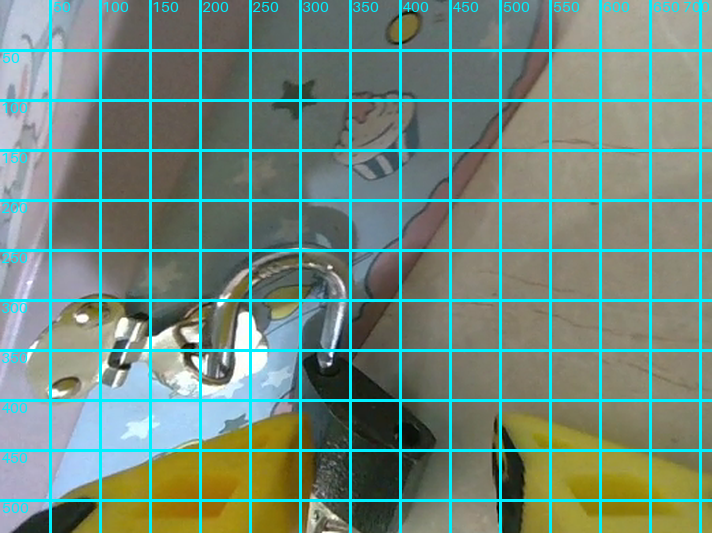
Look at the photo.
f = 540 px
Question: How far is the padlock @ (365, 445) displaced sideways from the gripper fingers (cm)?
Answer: 0.6 cm to the left

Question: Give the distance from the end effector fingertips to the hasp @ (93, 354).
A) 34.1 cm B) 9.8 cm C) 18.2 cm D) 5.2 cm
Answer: D) 5.2 cm

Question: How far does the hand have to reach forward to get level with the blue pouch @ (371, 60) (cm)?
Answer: 1.9 cm

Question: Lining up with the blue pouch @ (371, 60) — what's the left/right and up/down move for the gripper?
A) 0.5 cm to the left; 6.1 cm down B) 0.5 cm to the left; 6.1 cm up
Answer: B) 0.5 cm to the left; 6.1 cm up

